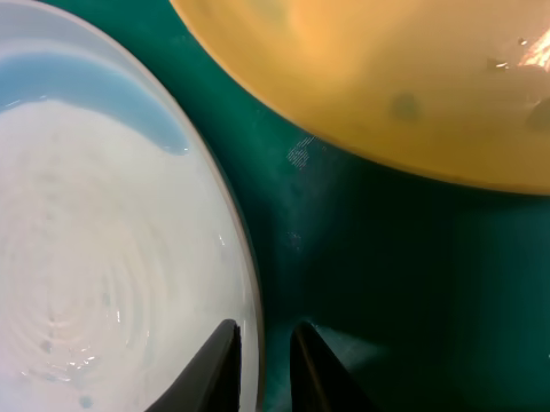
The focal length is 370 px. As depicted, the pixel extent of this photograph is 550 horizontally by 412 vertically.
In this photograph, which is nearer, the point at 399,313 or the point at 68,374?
the point at 399,313

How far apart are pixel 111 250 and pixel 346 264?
7.6 cm

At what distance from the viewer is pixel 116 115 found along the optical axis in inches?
4.58

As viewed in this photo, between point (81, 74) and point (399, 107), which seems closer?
point (399, 107)

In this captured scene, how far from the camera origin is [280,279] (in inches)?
4.22

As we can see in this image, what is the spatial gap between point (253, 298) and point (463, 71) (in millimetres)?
78

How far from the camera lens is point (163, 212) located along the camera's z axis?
0.375 ft

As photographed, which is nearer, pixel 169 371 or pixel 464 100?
pixel 464 100

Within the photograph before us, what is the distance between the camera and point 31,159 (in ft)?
0.425

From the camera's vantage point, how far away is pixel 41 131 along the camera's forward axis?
0.127 metres

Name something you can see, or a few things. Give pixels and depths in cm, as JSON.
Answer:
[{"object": "tray floor", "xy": [417, 285], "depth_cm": 9.6}, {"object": "light blue plate", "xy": [72, 252], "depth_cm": 12.7}]

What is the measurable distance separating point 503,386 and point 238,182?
8.6 centimetres

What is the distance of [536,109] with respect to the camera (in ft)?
0.249

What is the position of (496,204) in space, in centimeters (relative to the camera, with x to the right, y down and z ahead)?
(5.2, 0.0, 8.8)

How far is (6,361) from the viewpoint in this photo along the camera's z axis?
144 mm

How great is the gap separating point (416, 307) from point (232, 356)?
0.049 meters

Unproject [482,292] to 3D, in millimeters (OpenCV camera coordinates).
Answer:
(51, 21, 92)

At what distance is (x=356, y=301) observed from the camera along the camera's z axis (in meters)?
0.102
